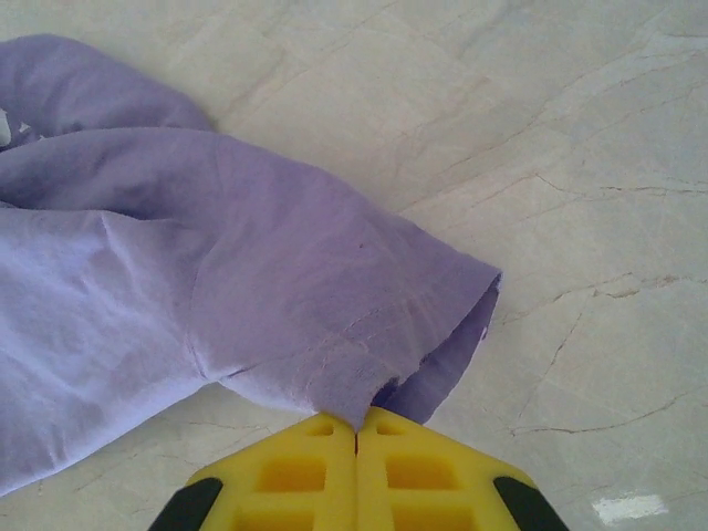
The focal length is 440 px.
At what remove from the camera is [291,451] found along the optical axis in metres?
0.072

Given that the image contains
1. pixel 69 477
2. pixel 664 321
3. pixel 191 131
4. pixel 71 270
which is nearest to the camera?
pixel 664 321

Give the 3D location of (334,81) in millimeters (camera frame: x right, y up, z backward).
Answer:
(-9, 121, -282)

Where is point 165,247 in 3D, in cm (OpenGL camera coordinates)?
(-9.6, 1.0, -22.8)

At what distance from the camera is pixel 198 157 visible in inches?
10.38

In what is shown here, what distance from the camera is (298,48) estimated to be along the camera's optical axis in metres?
0.294

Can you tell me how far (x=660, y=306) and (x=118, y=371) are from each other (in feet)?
0.962

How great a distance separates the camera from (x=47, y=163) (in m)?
0.279

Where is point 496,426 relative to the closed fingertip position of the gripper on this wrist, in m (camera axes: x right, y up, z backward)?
(0.076, -0.049, -0.134)

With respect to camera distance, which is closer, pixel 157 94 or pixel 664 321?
pixel 664 321

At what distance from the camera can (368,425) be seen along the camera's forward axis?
0.082 m

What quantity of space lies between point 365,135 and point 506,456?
0.199m

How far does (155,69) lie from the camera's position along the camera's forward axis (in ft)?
1.084

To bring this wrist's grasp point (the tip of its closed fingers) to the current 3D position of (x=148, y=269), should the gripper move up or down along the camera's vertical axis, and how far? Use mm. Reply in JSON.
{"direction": "up", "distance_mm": 34}

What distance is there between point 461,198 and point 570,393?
0.117m

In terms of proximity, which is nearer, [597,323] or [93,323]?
[597,323]

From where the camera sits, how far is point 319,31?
29.1 centimetres

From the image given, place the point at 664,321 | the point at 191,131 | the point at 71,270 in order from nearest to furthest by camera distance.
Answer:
the point at 664,321, the point at 71,270, the point at 191,131

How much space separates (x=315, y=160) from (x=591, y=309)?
0.180 meters

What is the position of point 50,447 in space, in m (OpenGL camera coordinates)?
(-0.195, -0.118, -0.282)

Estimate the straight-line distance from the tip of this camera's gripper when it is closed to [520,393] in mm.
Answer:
162

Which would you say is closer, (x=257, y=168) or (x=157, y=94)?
(x=257, y=168)

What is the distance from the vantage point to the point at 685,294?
20.9 centimetres

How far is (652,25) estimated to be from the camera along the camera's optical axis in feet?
0.749

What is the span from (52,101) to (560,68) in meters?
0.354

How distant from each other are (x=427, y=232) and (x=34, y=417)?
280 millimetres

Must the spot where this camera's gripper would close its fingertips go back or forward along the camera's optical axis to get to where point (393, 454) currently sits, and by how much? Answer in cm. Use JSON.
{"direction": "back", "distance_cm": 2.2}
